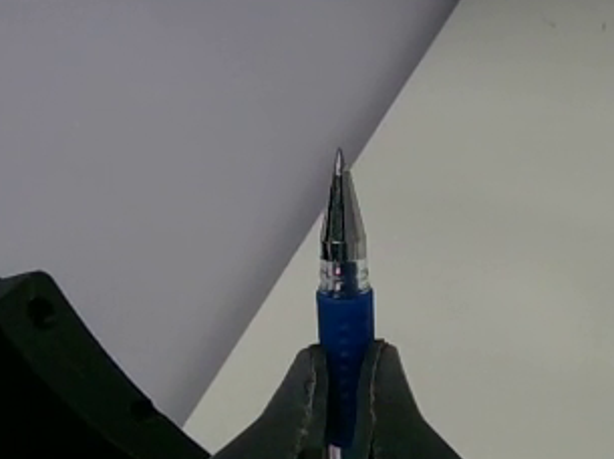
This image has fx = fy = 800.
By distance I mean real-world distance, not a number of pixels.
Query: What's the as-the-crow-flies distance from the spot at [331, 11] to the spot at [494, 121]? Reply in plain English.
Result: The segment joining the spot at [331, 11] and the spot at [494, 121] has a length of 18.2 centimetres.
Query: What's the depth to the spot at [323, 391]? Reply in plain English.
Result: The range from the camera to the spot at [323, 391] is 11.9 centimetres.
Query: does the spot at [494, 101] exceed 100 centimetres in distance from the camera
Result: No
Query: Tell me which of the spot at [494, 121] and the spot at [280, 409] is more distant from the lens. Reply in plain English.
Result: Between the spot at [280, 409] and the spot at [494, 121], the one that lies farther from the camera is the spot at [494, 121].
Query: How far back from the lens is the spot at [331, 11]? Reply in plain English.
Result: The spot at [331, 11] sits 69.1 centimetres from the camera.
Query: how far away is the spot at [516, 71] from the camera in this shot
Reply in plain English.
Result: The depth of the spot at [516, 71] is 62.1 centimetres.
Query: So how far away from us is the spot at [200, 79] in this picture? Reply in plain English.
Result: The spot at [200, 79] has a depth from the camera of 63.8 centimetres.
